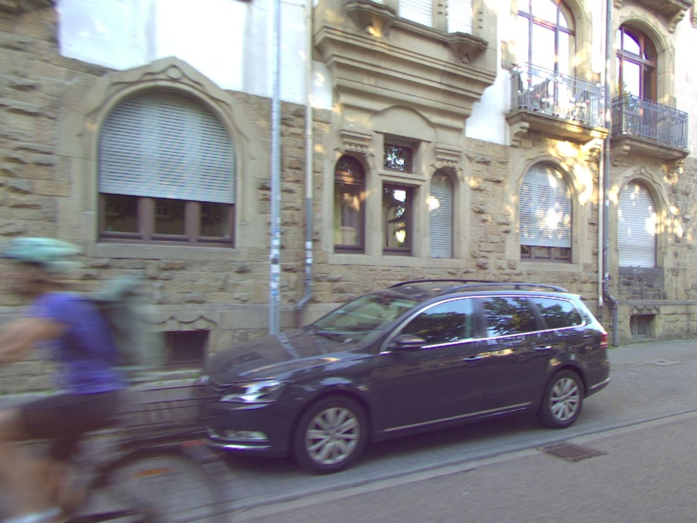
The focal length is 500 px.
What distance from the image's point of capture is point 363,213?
8.70m

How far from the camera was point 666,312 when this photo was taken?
1210 cm

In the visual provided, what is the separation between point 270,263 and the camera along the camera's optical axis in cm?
745

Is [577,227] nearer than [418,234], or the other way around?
[418,234]

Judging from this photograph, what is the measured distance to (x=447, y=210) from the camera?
9579 mm

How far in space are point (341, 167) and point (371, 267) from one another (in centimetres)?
187

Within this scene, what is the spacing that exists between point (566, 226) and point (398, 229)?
3.80 meters

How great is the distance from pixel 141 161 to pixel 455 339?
16.6ft

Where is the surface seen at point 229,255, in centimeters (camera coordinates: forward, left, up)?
(751, 171, 8)

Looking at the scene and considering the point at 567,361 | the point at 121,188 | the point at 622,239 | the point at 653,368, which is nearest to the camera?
the point at 567,361

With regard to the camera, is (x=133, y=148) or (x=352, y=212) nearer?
(x=133, y=148)

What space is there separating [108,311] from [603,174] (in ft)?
37.2

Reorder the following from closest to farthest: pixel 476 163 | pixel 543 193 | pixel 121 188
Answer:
pixel 121 188 → pixel 476 163 → pixel 543 193

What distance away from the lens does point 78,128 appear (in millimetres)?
6742

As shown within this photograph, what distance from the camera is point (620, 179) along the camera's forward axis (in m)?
11.5

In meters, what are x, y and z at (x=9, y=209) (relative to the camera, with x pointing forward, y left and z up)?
(6.42, 4.00, 0.58)

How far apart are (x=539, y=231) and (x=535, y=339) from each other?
6184 mm

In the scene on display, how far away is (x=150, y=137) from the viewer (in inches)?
288

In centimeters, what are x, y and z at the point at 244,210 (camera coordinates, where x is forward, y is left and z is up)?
(765, 151, 72)

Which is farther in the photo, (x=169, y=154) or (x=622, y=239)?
(x=622, y=239)

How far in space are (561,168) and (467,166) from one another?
108 inches

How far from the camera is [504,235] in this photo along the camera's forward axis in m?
9.85

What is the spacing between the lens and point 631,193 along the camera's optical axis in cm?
1202
